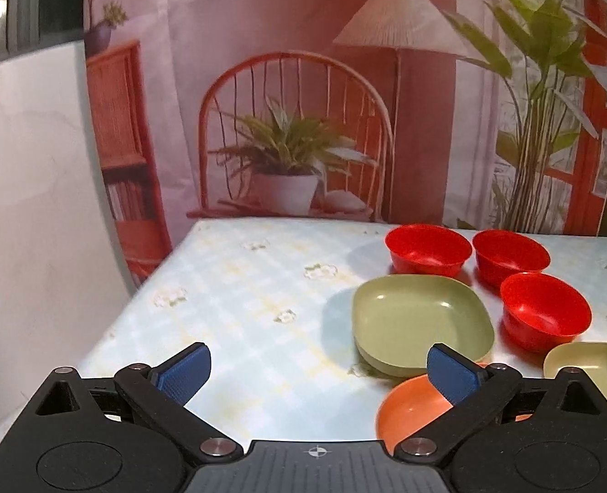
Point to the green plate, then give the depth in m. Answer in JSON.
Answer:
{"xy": [421, 322], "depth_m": 0.352}

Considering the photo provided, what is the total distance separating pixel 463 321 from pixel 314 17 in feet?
1.83

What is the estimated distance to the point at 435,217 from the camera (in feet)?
2.17

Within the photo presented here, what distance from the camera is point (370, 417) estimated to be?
0.26 metres

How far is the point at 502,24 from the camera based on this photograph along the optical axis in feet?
1.44

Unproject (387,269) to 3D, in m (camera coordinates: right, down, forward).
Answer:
(0.115, 0.031, 0.459)

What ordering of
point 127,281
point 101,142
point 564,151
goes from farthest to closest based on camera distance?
point 127,281
point 101,142
point 564,151

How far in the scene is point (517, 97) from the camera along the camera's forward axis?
49.8cm

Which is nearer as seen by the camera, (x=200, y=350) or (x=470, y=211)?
(x=200, y=350)

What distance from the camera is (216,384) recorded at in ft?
0.97

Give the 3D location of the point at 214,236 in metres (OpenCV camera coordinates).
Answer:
(-0.156, -0.018, 0.582)

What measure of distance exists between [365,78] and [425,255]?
0.34 meters

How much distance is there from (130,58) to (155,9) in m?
0.13

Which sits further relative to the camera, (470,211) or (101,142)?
(101,142)

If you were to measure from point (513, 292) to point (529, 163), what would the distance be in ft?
1.19

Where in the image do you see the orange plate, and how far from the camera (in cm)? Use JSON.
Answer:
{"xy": [409, 411], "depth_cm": 24.6}

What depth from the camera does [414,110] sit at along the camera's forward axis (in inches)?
22.32

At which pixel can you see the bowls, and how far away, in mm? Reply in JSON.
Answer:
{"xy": [544, 311], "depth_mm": 330}

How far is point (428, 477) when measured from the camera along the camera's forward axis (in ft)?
0.15

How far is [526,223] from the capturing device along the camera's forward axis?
0.60 metres

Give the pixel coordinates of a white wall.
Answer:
[19,185]
